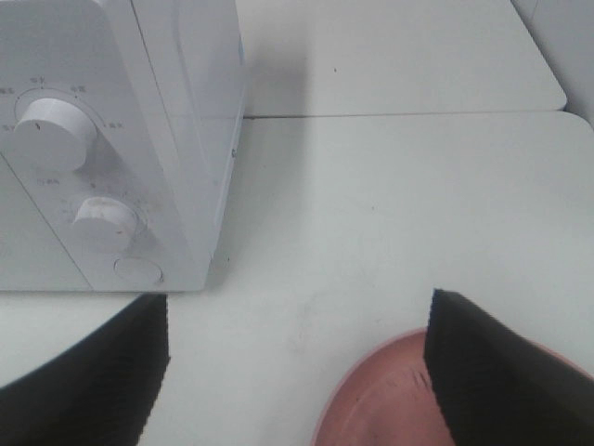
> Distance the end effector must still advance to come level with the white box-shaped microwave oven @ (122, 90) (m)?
About 0.147 m.
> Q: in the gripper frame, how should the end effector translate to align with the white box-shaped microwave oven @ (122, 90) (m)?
Left: 0.087 m, up: 0.042 m.
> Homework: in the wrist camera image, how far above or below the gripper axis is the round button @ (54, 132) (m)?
Up: 0.021 m.
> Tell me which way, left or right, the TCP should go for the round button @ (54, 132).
Left.
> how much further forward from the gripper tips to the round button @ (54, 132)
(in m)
About 0.139 m.
